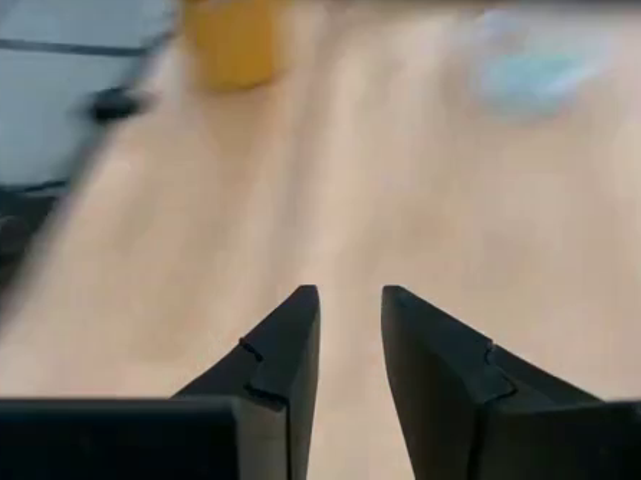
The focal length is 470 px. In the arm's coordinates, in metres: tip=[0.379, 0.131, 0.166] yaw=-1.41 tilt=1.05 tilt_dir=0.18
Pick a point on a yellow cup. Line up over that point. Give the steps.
Yellow cup: pixel (226, 20)
Going straight down, the gripper lands at: (336, 469)
Gap right in the image: about -0.076 m
Gap up in the image: about 0.311 m
Image right, in the arm's axes = (cos(yaw), sin(yaw)) = (cos(-1.41), sin(-1.41)) = (0.160, -0.987)
Image up, in the arm's axes = (-sin(yaw), cos(yaw)) = (0.987, 0.160)
Move = gap right * image right + gap up * image up = -0.076 * (0.160, -0.987) + 0.311 * (0.987, 0.160) = (0.295, 0.125) m
Goal = tip + move = (0.379, 0.131) + (0.295, 0.125) = (0.674, 0.256) m
Distance to move = sqrt(0.295^2 + 0.125^2) = 0.320 m
Lined up already (within 0.02 m)? 0.320 >= 0.02, so no
